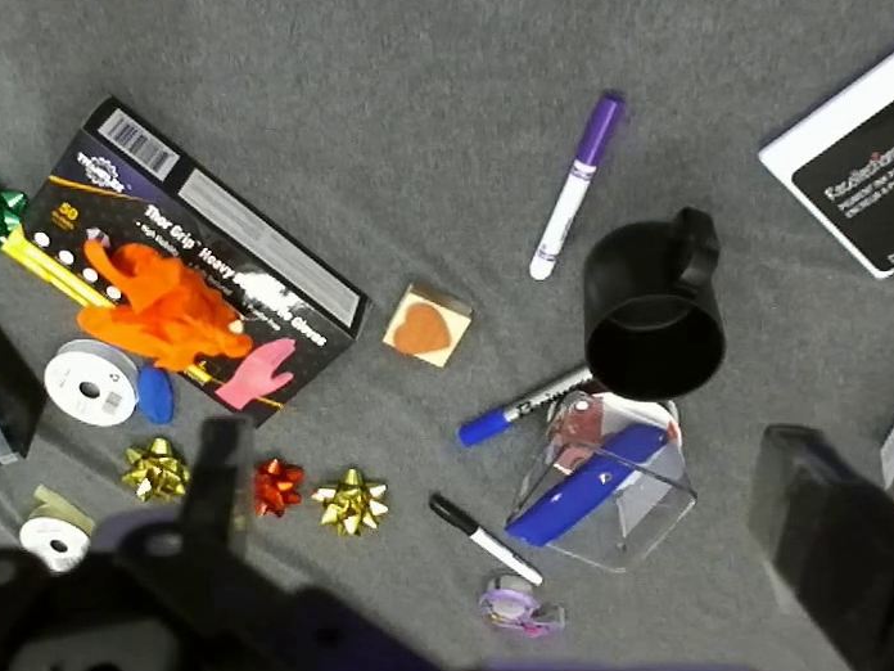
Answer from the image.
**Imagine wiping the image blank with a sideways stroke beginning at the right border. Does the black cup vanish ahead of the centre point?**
yes

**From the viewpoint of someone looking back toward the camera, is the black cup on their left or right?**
left

